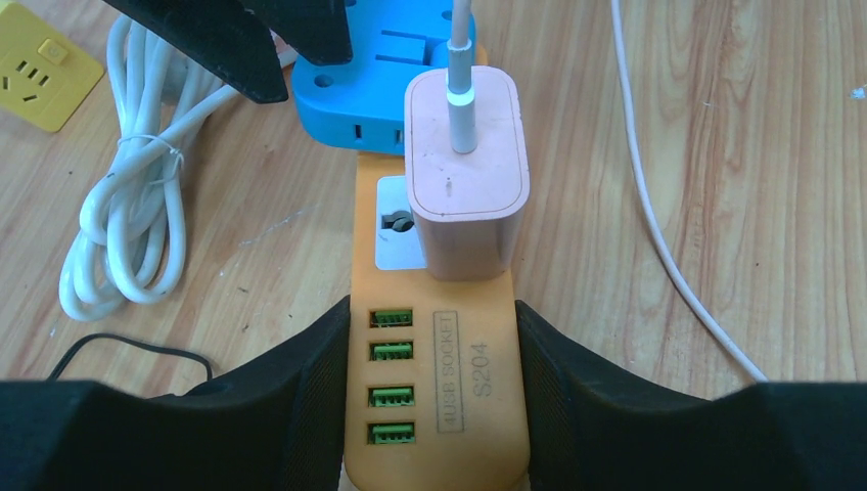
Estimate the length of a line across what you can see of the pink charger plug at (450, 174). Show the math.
Real span ≈ 2.7 cm
Edge pixels: (406, 178), (528, 169)
Apparent span = √((528 - 406)² + (178 - 169)²) = 122 px
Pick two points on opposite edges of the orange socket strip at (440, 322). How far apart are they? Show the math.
Real span ≈ 4.6 cm
Edge pixels: (352, 322), (515, 322)
Apparent span = 515 - 352 = 163 px
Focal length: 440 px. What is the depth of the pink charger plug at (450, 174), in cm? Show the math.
Distance = focal length × real span / apparent span = 440 × 2.7 / 122 = 9.7 cm
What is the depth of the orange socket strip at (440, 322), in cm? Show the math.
Distance = focal length × real span / apparent span = 440 × 4.6 / 163 = 12.4 cm
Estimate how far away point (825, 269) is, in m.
0.133
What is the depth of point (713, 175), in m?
0.154
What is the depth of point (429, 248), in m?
0.109
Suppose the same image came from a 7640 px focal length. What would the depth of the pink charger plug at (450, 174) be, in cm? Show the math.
Distance = focal length × real span / apparent span = 7640 × 2.7 / 122 = 169.1 cm
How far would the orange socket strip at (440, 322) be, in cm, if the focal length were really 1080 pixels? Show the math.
Distance = focal length × real span / apparent span = 1080 × 4.6 / 163 = 30.5 cm
